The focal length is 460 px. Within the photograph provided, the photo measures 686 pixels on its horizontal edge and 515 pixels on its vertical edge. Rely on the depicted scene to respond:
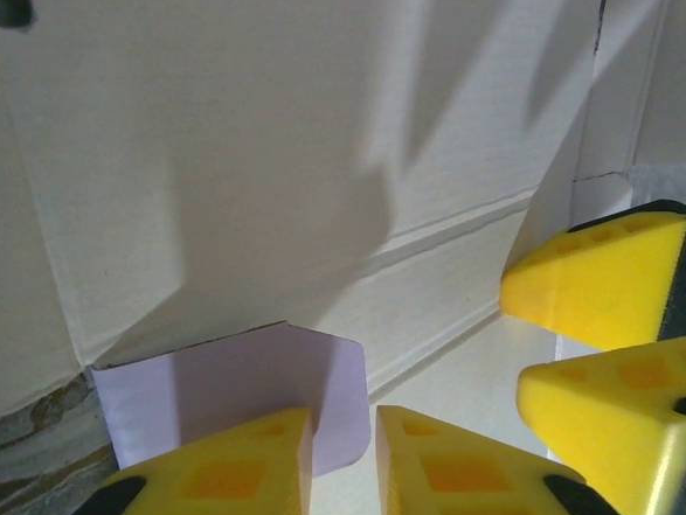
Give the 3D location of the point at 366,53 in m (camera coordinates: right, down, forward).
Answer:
(0.005, -0.048, 0.108)

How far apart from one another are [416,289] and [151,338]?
0.259ft

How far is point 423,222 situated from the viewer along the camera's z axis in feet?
0.44

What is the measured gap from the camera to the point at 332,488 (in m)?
0.13

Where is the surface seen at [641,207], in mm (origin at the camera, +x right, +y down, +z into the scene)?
(113, -19, 174)

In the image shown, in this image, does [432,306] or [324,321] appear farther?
[432,306]

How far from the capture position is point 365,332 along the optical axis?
0.12 metres

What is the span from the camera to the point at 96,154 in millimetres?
72

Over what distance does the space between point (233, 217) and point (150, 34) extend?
3.5 cm

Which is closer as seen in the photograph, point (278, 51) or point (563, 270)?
point (278, 51)

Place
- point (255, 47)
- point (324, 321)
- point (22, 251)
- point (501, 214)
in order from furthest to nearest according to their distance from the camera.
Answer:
point (501, 214)
point (324, 321)
point (255, 47)
point (22, 251)

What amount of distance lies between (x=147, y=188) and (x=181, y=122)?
1.3cm

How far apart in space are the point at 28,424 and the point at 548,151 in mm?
186

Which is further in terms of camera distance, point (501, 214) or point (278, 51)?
point (501, 214)

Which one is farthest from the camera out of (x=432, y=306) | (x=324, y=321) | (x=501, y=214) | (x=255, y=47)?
(x=501, y=214)

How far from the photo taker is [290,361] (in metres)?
0.09

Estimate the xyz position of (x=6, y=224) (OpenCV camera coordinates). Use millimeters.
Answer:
(-49, -5, 66)

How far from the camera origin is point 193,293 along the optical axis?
0.289 feet

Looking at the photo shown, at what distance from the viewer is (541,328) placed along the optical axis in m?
0.21

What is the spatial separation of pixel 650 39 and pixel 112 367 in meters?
0.29

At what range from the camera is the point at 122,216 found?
0.251 feet

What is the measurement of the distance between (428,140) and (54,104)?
0.303 feet

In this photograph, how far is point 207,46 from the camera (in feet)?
0.27
